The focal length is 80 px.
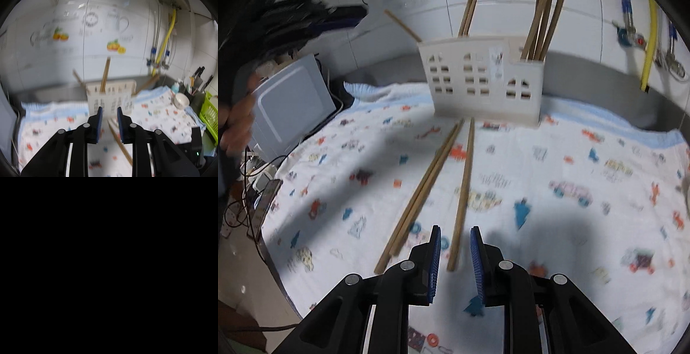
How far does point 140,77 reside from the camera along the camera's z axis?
0.482m

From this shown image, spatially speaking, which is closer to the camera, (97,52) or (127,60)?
(97,52)

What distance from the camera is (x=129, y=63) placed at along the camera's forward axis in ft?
1.387

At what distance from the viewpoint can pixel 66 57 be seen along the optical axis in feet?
0.943

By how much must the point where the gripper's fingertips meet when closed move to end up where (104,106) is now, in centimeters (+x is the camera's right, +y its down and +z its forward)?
(-2.0, 2.6, 15.4)

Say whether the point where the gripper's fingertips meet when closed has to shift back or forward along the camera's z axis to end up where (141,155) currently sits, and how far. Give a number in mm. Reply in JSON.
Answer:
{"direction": "back", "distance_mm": 89}

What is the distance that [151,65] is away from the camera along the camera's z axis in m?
0.493

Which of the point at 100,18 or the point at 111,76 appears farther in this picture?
the point at 111,76

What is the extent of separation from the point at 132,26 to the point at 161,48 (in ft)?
0.895

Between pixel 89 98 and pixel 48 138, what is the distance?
233mm

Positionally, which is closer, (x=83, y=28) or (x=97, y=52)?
(x=83, y=28)

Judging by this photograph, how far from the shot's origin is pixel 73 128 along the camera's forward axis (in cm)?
27.4

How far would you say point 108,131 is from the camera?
28.9cm

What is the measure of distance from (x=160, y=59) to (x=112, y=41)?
0.358 m

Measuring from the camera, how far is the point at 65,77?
325mm

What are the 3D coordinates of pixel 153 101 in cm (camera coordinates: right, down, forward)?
(26.5, 8.2, 46.3)

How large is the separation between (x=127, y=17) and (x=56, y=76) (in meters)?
0.414

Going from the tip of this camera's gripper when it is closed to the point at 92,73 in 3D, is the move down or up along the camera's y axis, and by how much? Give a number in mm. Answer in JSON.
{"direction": "up", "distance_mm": 102}

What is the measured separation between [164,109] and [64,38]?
0.600 metres

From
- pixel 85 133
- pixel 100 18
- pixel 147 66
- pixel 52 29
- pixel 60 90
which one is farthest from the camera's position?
pixel 147 66

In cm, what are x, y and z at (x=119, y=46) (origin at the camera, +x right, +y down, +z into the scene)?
(4.3, -19.1, 35.0)

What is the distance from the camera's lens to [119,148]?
8.99 inches

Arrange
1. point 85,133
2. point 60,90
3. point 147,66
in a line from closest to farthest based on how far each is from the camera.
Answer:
point 85,133
point 60,90
point 147,66

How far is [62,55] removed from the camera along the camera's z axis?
0.906ft

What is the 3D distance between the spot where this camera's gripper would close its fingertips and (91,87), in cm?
18.2

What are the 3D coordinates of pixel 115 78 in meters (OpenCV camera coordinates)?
(0.032, -0.053, 0.434)

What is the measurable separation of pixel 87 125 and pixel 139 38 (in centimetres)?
44.3
